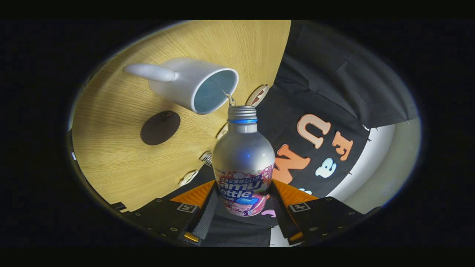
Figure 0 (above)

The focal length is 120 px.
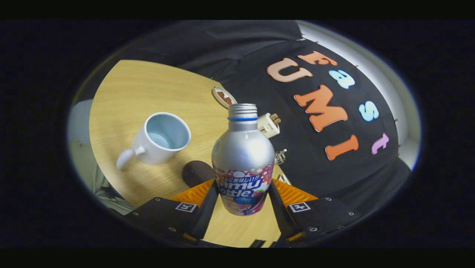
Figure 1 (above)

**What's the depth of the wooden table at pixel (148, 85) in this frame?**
25.2 centimeters

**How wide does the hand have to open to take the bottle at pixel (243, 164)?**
6.4 centimeters

